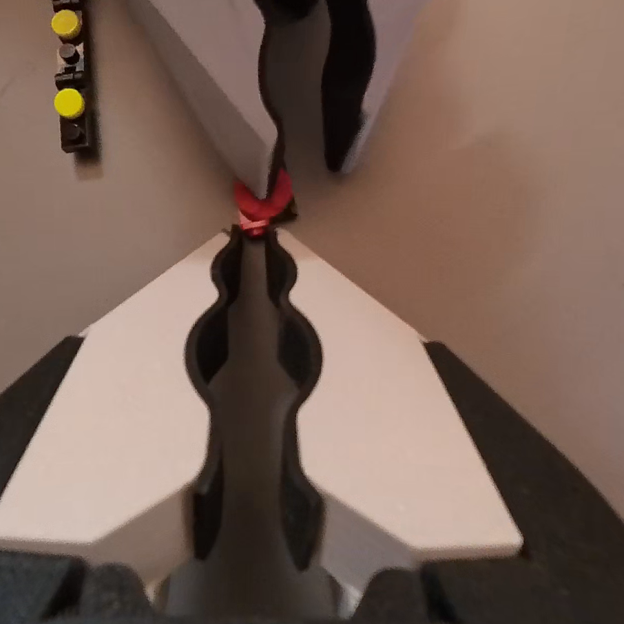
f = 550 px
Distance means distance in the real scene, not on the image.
Euclidean the spot at x=7, y=410–the spot at x=205, y=18	0.075 m
sensor-to-spot at x=417, y=4 distance	0.116 m
farther from lens, the spot at x=324, y=609 or the spot at x=596, y=512	the spot at x=324, y=609
the spot at x=205, y=18 depth (from camera)	0.097 m
sensor-to-spot at x=359, y=215 distance	0.157 m
the spot at x=200, y=339 depth from viewpoint	0.095 m
